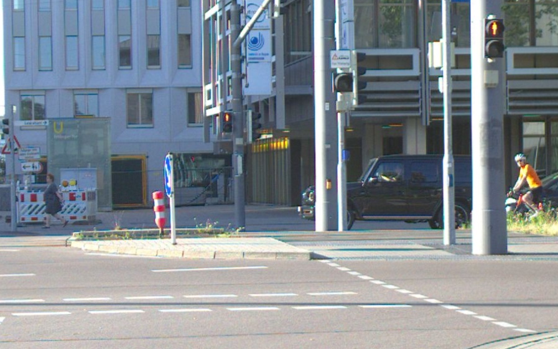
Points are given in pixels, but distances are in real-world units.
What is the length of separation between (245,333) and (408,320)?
6.38 feet

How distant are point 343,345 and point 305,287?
7172mm

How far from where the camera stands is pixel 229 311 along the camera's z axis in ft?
68.4

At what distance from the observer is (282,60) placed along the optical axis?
66978 millimetres

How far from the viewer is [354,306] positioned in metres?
21.5

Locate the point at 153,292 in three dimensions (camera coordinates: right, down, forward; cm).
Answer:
(-138, 130, 2361)

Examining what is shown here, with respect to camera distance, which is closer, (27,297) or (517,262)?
(27,297)

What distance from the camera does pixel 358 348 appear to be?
55.8 feet

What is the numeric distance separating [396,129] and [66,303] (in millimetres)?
53359

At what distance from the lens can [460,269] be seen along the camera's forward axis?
87.8 feet

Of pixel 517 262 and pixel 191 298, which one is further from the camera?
pixel 517 262

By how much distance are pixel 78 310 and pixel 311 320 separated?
259 cm

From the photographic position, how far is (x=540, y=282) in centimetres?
2454

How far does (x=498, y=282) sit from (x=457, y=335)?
6.27m

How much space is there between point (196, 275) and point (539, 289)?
451 centimetres

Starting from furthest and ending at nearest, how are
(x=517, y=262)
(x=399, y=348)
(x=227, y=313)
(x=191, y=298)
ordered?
1. (x=517, y=262)
2. (x=191, y=298)
3. (x=227, y=313)
4. (x=399, y=348)

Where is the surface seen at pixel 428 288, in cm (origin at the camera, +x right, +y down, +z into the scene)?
(168, 127, 2394)

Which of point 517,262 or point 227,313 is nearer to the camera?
point 227,313

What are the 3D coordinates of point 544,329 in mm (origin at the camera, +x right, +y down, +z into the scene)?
(2387, 1385, 19271)

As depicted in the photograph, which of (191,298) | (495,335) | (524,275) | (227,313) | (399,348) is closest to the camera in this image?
(399,348)

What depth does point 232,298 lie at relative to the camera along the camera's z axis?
22.6 m

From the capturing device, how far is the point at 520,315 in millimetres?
20491

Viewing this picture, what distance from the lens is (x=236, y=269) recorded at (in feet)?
88.2
